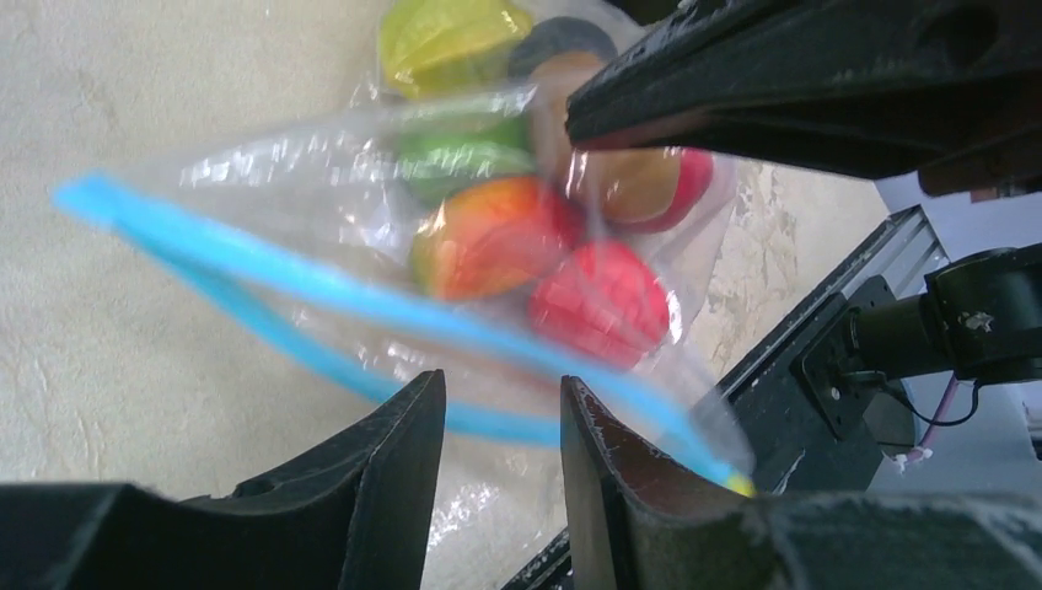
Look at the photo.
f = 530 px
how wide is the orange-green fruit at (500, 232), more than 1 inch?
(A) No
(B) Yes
B
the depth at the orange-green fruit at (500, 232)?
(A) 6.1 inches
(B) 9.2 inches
B
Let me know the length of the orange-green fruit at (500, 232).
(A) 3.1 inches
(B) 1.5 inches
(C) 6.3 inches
A
